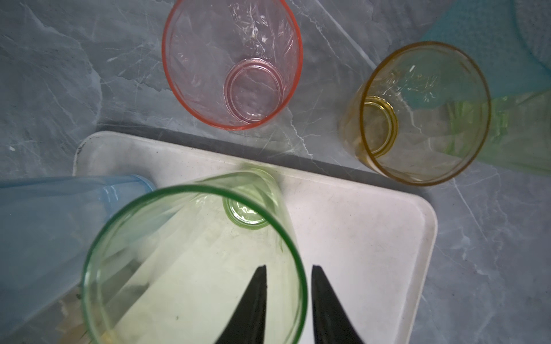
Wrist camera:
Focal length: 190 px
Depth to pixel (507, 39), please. From the lens, pixel (507, 39) is about 10.0 centimetres away.
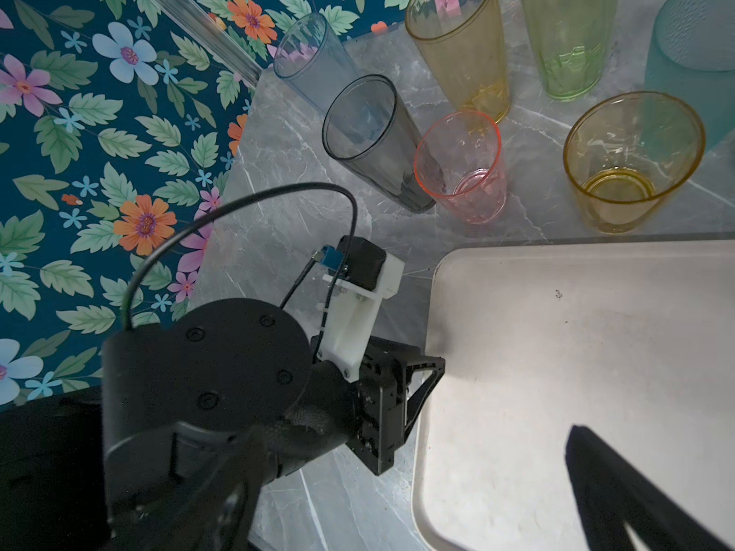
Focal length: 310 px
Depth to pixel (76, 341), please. From the lens, pixel (76, 341) is about 59.7 centimetres away.
